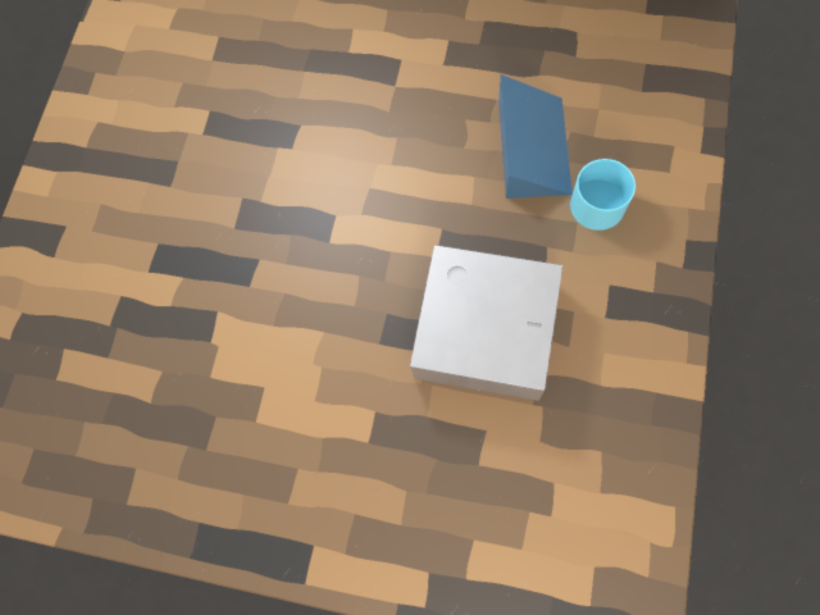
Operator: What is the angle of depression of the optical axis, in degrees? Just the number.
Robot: 72
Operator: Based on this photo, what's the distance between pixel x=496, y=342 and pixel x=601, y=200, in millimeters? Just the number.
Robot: 256
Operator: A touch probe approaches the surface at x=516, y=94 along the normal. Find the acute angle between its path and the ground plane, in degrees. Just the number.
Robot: 53
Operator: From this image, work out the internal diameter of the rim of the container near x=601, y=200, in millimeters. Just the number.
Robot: 67
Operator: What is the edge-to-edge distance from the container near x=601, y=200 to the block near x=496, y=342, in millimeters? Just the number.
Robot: 87
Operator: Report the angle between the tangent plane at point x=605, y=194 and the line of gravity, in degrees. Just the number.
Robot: 90
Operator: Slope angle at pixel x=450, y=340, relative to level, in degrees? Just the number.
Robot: 0
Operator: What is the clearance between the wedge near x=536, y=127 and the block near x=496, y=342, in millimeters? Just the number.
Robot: 107
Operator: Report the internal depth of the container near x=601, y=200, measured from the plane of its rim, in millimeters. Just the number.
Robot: 51
